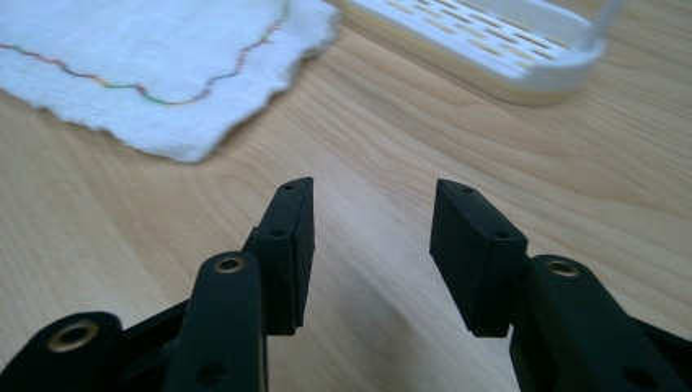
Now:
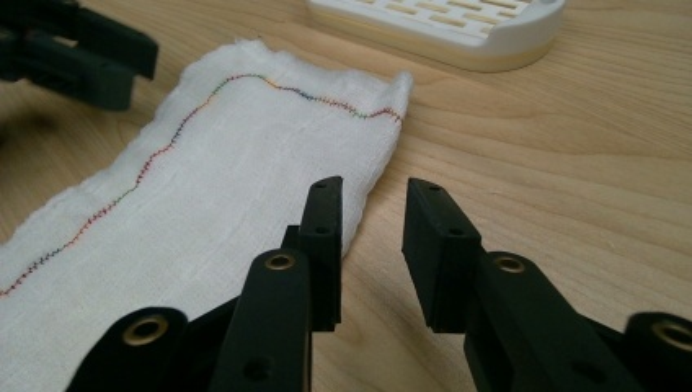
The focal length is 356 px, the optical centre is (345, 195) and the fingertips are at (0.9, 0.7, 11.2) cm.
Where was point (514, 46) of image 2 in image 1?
[548, 85]
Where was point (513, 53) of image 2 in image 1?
[545, 91]
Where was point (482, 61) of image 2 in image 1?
[515, 93]
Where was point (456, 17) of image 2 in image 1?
[492, 45]
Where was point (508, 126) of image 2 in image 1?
[536, 161]
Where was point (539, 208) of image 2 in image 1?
[563, 244]
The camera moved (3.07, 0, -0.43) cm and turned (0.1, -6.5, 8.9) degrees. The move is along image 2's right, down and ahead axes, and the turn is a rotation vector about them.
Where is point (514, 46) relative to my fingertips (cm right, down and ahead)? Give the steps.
Match in image 1: (548, 85)
Lens distortion: small
Without the rotation = (548, 85) rotated by (-0.1, 6.5, -8.9) degrees = (584, 42)
Parallax in x = 584 - 514 = 70 px
Pixels from centre = 584 - 345 = 239 px
Depth = (focal length * move right - pixels from centre * move ahead) / parallax = (356 * 3.07 - 239 * (-0.43)) / 70 = (1092.92 - (-102.77)) / 70 = 1195.69 / 70 = 17.1 cm
Right of the camera: about 8.2 cm
Down from the camera: about -7.2 cm
From the fingertips = (right, down, depth) - fingertips = (8.2, -7.2, 17.1) - (0.9, 0.7, 11.2) = (7.3, -7.9, 5.9) cm
If I closed now, would that point be between the fingertips? no
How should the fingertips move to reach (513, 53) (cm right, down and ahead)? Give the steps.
Match in image 1: (545, 91)
Lens distortion: small
Without the rotation = (545, 91) rotated by (-0.1, 6.5, -8.9) degrees = (581, 49)
Parallax in x = 581 - 513 = 68 px
Pixels from centre = 581 - 345 = 236 px
Depth = (focal length * move right - pixels from centre * move ahead) / parallax = (356 * 3.07 - 236 * (-0.43)) / 68 = (1092.92 - (-101.48)) / 68 = 1194.4 / 68 = 17.6 cm
Right of the camera = (x - centre x) * depth / focal length = (513 - 345) * 17.6 / 356 = 8.3 cm
Down from the camera = (y - centre y) * depth / focal length = (53 - 195) * 17.6 / 356 = -7.0 cm
From the fingertips = (right, down, depth) - fingertips = (8.3, -7.0, 17.6) - (0.9, 0.7, 11.2) = (7.4, -7.7, 6.4) cm
If I closed now, would that point be between the fingertips? no
